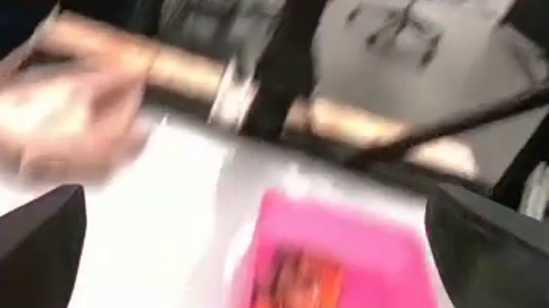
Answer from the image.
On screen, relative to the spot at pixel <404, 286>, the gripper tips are higher.
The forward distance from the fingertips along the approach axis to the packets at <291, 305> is 32 centimetres.
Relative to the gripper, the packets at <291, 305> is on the right.
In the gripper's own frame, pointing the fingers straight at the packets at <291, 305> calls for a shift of 7 centimetres to the right and 29 centimetres down.
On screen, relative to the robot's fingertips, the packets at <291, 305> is lower.
